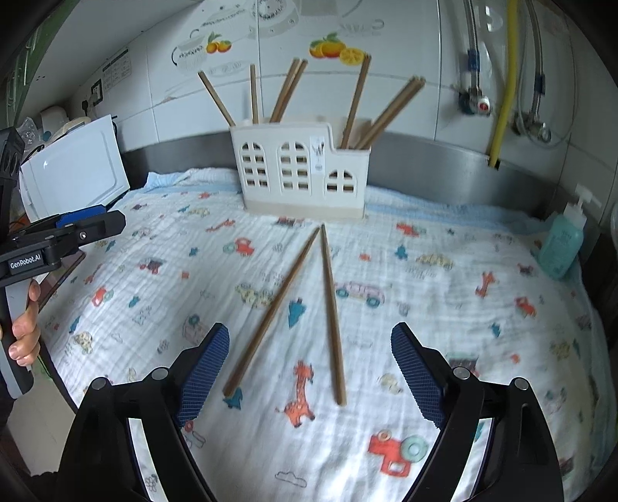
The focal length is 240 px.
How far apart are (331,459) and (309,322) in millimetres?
123

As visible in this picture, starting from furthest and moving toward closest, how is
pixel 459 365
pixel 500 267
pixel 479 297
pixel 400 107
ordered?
pixel 500 267 → pixel 479 297 → pixel 400 107 → pixel 459 365

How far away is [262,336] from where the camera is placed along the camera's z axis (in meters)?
0.201

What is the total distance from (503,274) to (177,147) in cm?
69.6

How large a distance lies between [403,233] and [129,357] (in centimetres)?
37.1

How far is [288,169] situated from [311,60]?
0.237 meters

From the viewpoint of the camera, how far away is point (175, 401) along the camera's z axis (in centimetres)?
6.0

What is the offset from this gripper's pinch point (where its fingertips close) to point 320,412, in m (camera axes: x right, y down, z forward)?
(0.008, 0.074, 0.022)

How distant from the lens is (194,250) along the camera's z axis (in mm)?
301

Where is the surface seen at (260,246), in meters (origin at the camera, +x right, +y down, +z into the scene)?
(-0.061, -0.021, 0.302)

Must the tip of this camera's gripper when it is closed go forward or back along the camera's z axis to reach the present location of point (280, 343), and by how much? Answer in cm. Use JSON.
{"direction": "forward", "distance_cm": 6.7}

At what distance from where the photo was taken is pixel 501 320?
0.627 ft

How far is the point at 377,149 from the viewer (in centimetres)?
37.3

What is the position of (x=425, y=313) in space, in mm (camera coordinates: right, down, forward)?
(116, 51, 213)

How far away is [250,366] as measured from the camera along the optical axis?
0.179 m

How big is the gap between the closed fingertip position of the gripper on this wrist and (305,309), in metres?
0.094

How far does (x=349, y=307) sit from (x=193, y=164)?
1.640ft

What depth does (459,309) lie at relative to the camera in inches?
8.28

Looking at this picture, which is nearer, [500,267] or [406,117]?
[500,267]

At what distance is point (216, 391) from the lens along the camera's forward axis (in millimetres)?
161

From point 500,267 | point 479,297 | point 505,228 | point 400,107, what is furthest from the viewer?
point 505,228

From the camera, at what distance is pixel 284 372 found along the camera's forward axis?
177 mm

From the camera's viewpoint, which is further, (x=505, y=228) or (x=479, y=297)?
(x=505, y=228)

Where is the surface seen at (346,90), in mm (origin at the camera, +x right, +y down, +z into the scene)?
(68, -305, 337)

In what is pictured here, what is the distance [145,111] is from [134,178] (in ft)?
0.743

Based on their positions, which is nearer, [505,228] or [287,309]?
[287,309]

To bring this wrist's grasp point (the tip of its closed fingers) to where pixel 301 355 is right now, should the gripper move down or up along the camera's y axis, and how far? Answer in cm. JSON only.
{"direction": "down", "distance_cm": 4.1}
